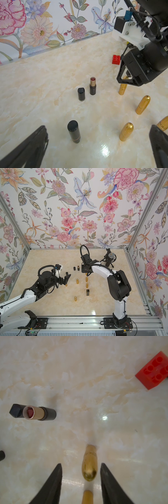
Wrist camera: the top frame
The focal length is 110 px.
1. The red brick near (116,59) right of the gripper? Answer yes or no.
Yes.
2. left or right for the capped black lipstick near (74,131)
Left.
3. How much further along its pointing direction must the tool tip go to reach the level of the red brick near (116,59)? (Unit: centimeters)
35.4 cm.
